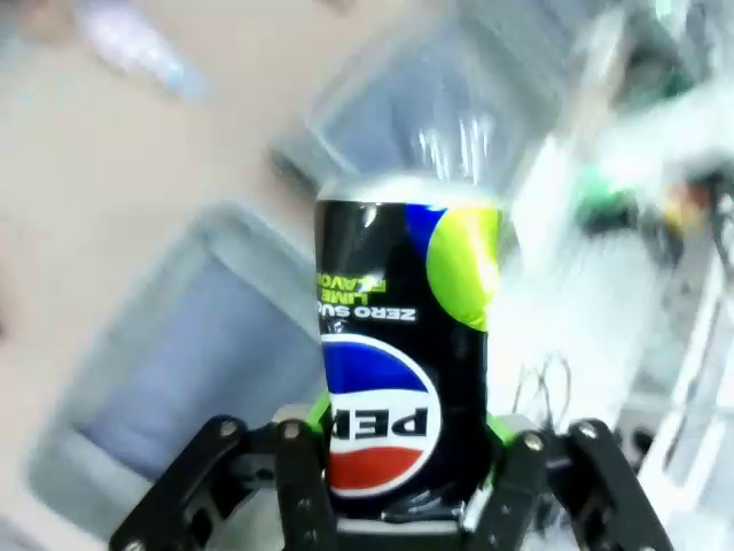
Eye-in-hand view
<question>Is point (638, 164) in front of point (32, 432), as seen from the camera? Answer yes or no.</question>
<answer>no</answer>
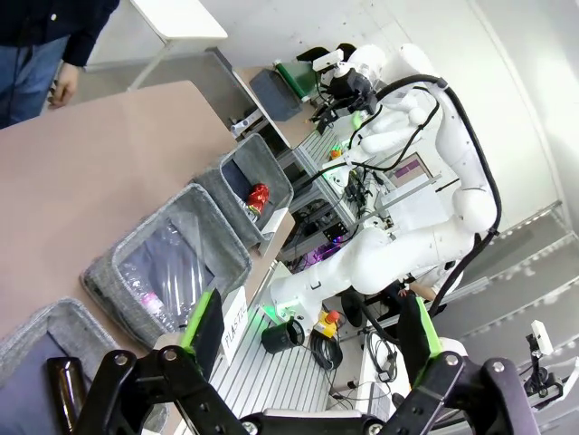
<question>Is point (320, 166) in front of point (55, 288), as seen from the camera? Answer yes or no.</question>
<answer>no</answer>
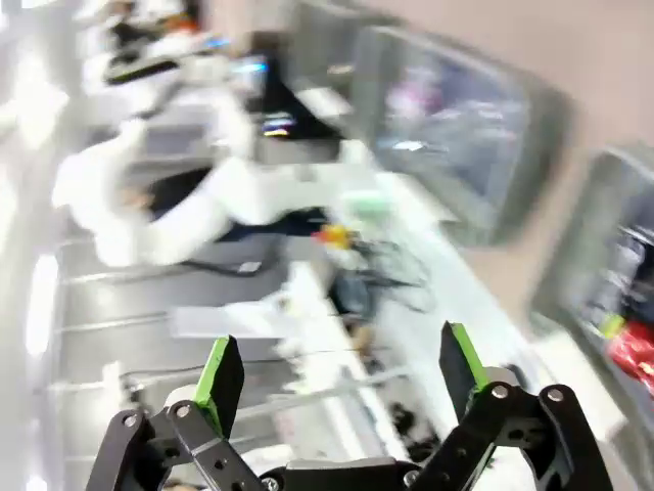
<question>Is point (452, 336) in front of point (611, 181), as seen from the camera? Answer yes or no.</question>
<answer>yes</answer>
